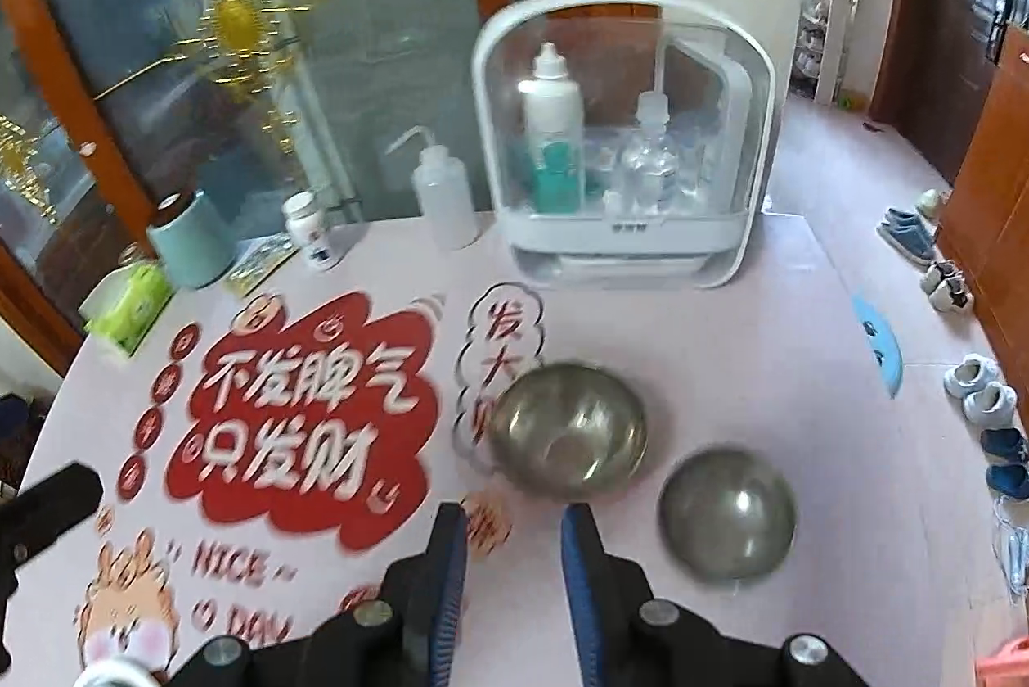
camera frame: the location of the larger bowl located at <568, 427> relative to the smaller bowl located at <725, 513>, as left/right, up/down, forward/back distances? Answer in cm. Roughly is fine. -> left 12, up 6, forward 5
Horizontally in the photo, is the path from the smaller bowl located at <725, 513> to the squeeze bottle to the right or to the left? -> left
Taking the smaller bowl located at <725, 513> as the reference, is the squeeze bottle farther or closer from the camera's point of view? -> farther
